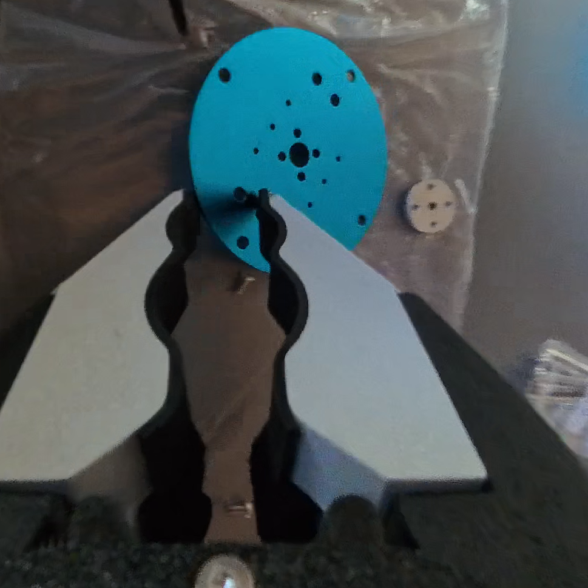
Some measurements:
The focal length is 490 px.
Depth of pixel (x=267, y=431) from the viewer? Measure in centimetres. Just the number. 17.3
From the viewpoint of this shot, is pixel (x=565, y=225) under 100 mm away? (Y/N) N
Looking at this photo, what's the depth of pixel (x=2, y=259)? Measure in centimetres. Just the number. 13.0
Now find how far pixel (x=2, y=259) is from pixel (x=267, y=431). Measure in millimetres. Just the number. 102
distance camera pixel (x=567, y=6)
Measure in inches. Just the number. 8.5
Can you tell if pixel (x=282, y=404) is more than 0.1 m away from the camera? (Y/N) N
